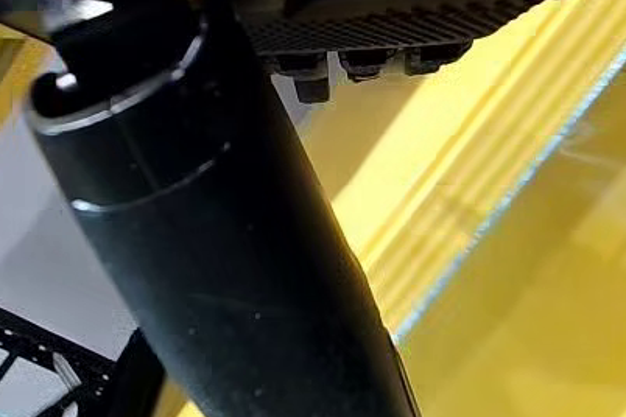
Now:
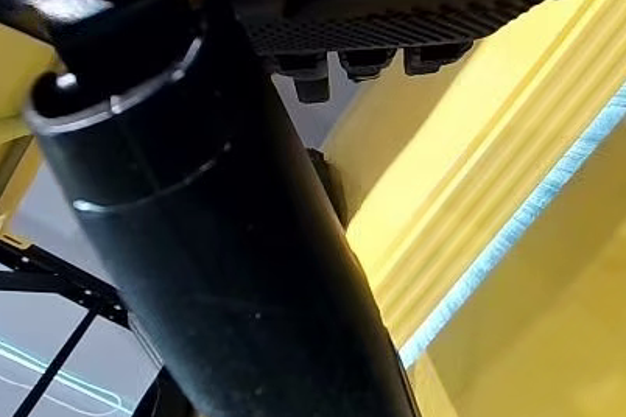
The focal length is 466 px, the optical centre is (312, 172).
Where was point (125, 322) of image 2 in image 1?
[50, 364]
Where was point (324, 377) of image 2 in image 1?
on the gripper
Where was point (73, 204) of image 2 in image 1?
on the gripper
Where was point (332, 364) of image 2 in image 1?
on the gripper
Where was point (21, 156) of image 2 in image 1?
out of view
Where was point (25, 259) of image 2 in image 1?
out of view
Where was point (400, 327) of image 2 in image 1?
hidden
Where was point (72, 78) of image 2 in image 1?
on the gripper
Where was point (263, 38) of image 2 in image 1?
on the gripper
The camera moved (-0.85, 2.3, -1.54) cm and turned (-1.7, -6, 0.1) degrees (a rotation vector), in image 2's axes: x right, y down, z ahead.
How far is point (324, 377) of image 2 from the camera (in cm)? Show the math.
In image 1: it moves with the camera, so can't triangulate
Estimated depth ≈ 7.4 cm
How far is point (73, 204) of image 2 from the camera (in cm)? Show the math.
In image 1: it moves with the camera, so can't triangulate
Estimated depth ≈ 6.5 cm
